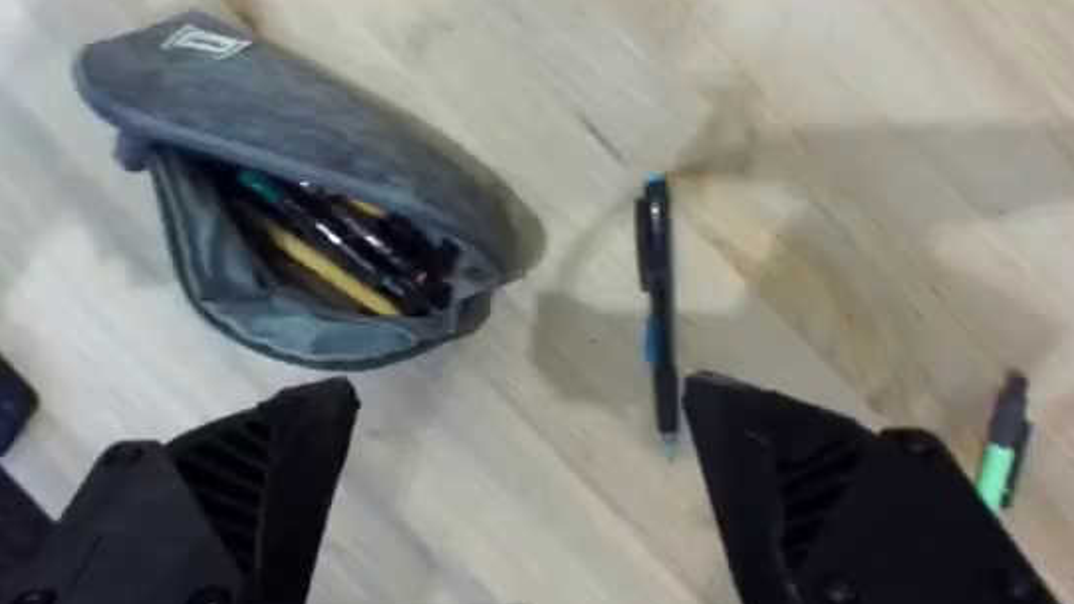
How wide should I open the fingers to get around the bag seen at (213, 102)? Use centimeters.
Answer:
Around 13.1 centimeters, I'd say.
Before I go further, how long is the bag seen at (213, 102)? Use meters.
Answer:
It measures roughly 0.212 meters.
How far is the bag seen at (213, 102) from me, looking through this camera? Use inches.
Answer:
It's about 12.6 inches away.
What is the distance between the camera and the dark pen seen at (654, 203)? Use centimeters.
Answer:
Roughly 35.0 centimeters.
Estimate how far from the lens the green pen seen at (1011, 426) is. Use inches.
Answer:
Approximately 13.0 inches.
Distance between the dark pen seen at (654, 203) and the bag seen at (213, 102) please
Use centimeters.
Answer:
I get 20.6 centimeters.
